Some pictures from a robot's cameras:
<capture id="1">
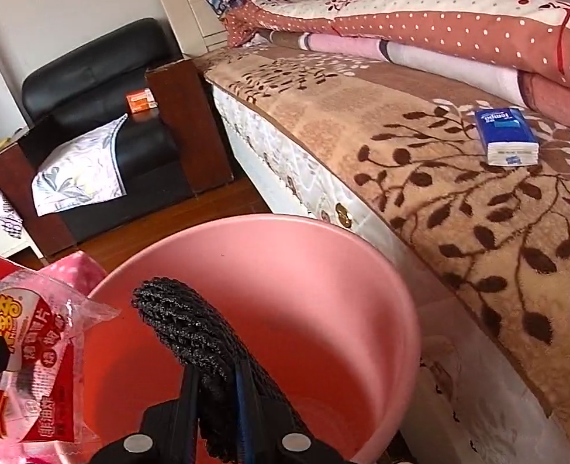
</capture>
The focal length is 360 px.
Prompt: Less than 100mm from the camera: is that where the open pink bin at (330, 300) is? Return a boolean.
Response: False

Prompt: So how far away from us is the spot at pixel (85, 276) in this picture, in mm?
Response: 318mm.

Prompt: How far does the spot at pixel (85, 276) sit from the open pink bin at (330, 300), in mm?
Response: 238mm.

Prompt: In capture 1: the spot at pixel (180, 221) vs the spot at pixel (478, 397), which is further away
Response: The spot at pixel (180, 221).

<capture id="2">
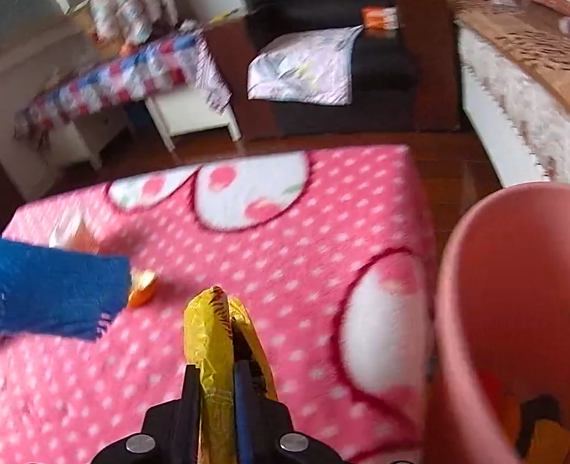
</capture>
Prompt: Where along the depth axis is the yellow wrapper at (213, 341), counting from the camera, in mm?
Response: 116mm.

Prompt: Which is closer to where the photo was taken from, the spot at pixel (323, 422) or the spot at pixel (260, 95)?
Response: The spot at pixel (323, 422).

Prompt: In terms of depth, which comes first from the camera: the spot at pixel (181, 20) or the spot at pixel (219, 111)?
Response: The spot at pixel (219, 111).

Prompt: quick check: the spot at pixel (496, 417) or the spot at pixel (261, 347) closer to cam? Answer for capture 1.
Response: The spot at pixel (496, 417).

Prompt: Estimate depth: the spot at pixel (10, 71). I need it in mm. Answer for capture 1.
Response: 1436mm.

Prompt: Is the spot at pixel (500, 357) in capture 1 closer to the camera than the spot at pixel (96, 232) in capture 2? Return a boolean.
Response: True

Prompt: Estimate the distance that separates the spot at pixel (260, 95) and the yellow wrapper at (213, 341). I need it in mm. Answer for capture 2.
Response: 1334mm.

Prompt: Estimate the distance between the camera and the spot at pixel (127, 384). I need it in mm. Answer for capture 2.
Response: 201mm.

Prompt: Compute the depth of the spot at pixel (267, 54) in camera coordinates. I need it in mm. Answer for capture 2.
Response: 1263mm.

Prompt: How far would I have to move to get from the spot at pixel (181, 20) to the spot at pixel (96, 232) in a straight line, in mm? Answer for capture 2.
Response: 1788mm.

